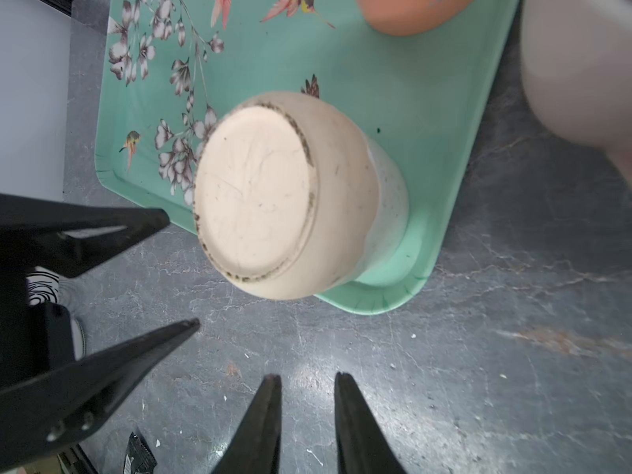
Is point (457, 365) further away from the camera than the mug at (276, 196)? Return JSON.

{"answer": true}

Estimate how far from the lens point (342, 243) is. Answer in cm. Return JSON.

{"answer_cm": 9.9}

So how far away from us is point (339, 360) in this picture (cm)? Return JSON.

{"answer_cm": 19.4}

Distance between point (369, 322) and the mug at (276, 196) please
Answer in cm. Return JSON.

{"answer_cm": 12.0}

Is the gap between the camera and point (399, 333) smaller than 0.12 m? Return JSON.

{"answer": false}

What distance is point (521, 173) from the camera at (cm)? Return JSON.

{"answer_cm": 14.0}

